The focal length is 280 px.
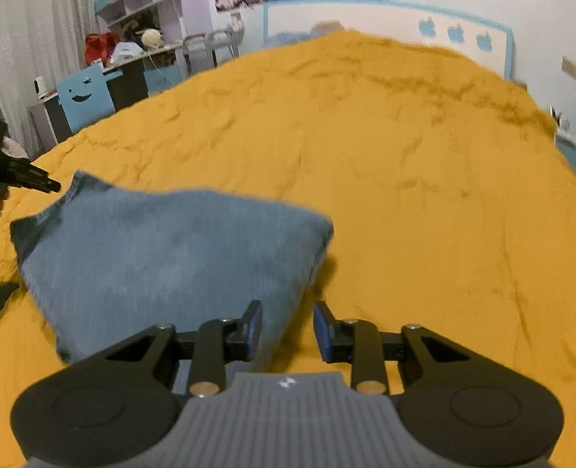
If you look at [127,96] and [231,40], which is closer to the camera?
[231,40]

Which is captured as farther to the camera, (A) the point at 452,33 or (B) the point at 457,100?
(A) the point at 452,33

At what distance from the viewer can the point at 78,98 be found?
148.8cm

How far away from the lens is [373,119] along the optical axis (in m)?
0.627

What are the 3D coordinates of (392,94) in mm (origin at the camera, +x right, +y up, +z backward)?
(330, 444, -784)

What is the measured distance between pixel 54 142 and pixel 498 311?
109.73 inches

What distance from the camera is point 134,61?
180.5cm

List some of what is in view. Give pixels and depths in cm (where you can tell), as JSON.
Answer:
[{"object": "blue smiling-face chair", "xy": [85, 96], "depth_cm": 151.9}, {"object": "grey-blue pants", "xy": [170, 250]}, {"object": "nightstand", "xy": [568, 148]}, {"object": "orange bedspread", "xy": [405, 174], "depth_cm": 42.9}, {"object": "blue-trimmed headboard", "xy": [462, 34], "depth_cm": 101.3}]

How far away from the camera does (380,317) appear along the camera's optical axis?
24.7 centimetres

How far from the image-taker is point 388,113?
65.8cm

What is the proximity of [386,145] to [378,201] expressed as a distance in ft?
0.641

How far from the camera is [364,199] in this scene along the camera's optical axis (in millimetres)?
386

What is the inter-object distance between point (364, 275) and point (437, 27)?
1.578 meters

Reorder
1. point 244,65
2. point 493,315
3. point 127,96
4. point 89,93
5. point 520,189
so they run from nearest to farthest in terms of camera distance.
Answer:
1. point 493,315
2. point 520,189
3. point 244,65
4. point 89,93
5. point 127,96

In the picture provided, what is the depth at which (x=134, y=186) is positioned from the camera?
18.83 inches

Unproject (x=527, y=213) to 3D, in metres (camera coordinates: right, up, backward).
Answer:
(0.387, 0.036, -0.338)

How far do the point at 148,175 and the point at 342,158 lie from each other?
0.367m

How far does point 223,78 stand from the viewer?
0.941 metres
